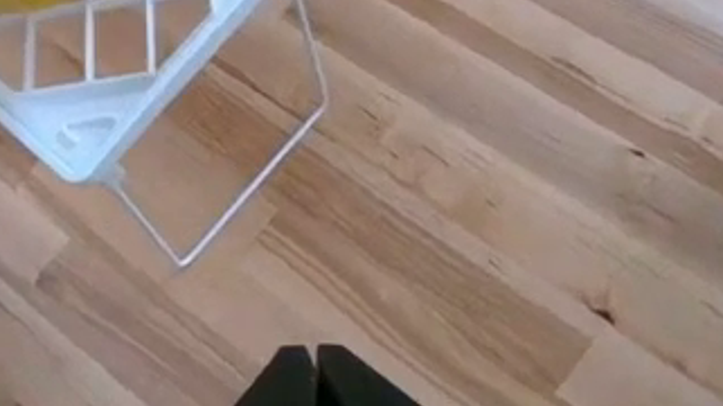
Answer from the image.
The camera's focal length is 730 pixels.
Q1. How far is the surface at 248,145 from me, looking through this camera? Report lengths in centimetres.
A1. 41.5 centimetres from the camera.

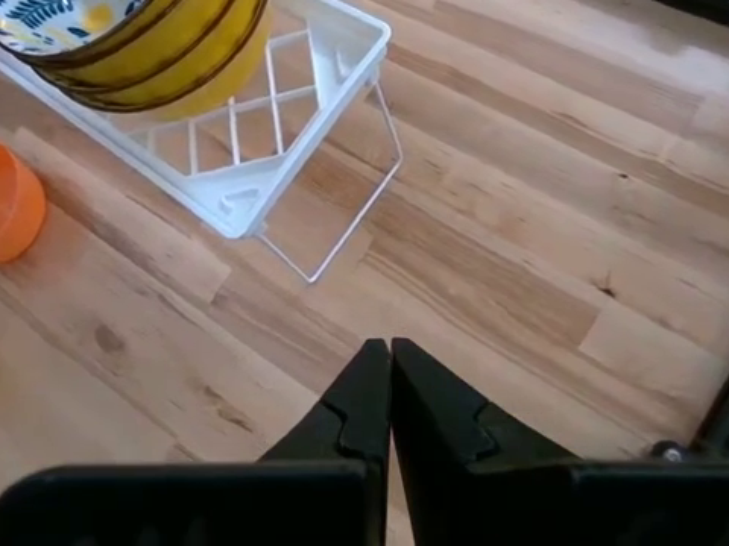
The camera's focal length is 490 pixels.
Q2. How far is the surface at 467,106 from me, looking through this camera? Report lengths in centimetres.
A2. 40.3 centimetres from the camera.

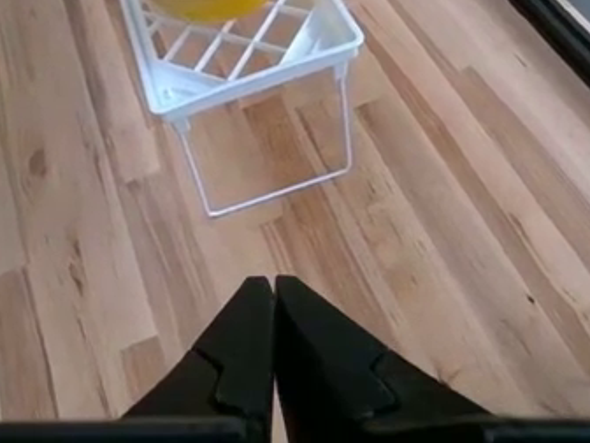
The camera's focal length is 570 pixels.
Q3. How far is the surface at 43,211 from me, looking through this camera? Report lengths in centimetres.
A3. 48.8 centimetres from the camera.

